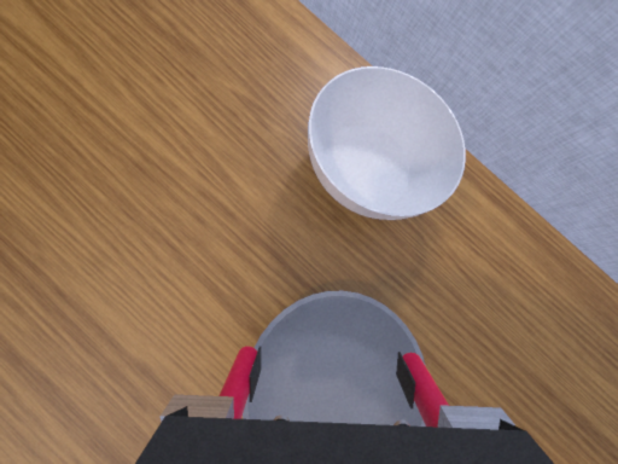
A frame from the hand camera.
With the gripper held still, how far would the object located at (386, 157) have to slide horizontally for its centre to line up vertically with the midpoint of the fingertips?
13 centimetres.

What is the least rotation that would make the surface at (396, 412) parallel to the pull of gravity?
51°.

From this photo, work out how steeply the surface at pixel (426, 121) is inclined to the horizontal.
70°.

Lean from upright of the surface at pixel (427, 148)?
29°.

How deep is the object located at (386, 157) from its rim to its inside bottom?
4 centimetres.

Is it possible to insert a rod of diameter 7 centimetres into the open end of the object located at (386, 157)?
Yep.

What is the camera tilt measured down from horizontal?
72°.

